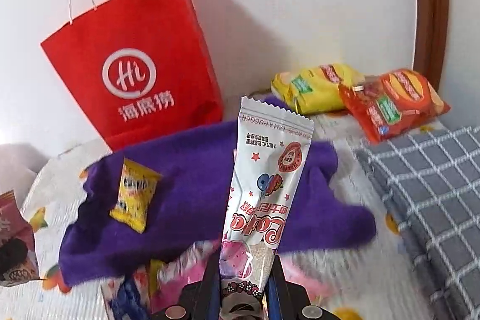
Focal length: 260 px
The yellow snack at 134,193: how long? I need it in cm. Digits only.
8.3
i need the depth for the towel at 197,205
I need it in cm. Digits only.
33.1
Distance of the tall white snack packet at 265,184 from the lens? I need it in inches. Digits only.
3.8
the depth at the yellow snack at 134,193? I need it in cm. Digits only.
31.3
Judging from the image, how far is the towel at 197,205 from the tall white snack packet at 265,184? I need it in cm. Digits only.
24.4
